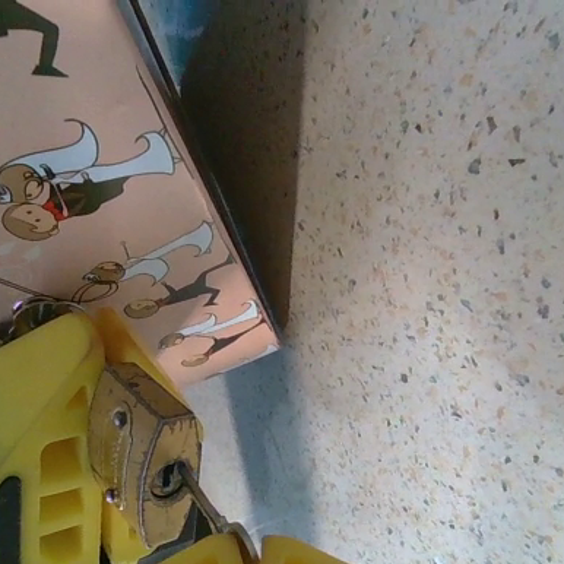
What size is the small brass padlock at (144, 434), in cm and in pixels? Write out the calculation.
Actual size ~ 3.5 cm
Edge pixels: (144, 371), (144, 548)
Apparent size = 548 - 371 = 177 px
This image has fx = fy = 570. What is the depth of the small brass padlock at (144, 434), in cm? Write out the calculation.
Distance from the camera = focal length * actual size / apparent size = 570 * 3.5 / 177 = 11.3 cm
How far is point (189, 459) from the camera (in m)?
0.109
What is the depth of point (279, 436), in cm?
31.8
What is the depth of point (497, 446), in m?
0.142
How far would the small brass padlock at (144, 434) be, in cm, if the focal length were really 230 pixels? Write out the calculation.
Distance from the camera = focal length * actual size / apparent size = 230 * 3.5 / 177 = 4.5 cm
